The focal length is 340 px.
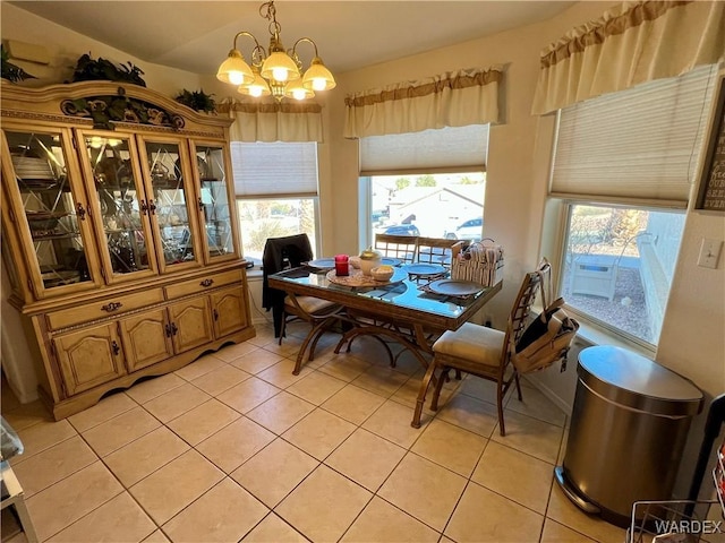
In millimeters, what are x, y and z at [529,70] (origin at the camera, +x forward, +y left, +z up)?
(2295, -1141, 1373)

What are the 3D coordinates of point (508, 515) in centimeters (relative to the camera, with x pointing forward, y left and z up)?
(150, -65, -109)

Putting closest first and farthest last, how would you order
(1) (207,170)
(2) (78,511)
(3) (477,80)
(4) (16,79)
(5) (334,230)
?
(2) (78,511)
(4) (16,79)
(3) (477,80)
(1) (207,170)
(5) (334,230)

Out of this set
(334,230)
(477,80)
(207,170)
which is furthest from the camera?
(334,230)

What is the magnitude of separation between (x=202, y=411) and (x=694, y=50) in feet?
10.3

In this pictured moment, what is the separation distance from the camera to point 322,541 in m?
1.40

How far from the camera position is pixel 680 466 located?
1440mm

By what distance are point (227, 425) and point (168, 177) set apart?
1895 mm

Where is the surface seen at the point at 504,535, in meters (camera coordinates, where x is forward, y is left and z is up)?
(1.41, -0.60, -1.11)

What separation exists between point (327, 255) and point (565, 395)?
7.95ft

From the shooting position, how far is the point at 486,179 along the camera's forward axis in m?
2.63

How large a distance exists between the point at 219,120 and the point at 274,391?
2.19m

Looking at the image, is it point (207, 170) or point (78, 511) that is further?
point (207, 170)

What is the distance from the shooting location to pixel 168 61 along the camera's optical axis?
108 inches

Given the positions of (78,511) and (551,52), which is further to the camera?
(551,52)

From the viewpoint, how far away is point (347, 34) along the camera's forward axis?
7.79ft

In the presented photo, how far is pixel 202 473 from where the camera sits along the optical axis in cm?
173

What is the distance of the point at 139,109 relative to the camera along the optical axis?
7.46 ft

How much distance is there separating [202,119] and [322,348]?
215cm

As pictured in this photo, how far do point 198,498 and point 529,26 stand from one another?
11.1ft

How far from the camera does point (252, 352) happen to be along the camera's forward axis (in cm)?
301

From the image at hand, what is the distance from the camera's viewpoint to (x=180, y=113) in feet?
8.22
